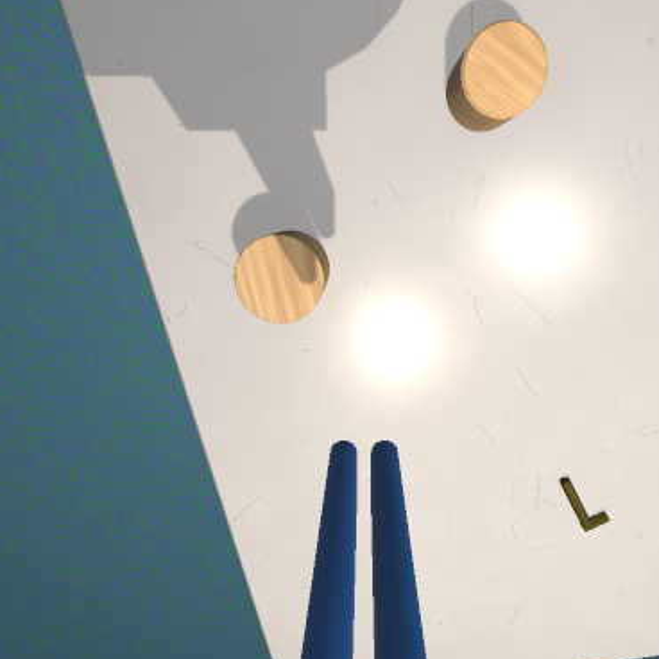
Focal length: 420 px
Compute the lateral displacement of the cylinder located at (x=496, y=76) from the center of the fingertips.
Right: 5.6 centimetres.
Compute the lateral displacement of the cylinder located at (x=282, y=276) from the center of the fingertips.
Left: 3.7 centimetres.
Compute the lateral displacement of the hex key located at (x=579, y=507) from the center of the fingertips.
Right: 14.1 centimetres.
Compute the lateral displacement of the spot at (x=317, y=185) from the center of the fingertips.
Left: 2.4 centimetres.
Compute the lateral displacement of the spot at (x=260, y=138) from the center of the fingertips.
Left: 5.2 centimetres.
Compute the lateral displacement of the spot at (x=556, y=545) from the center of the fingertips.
Right: 13.2 centimetres.
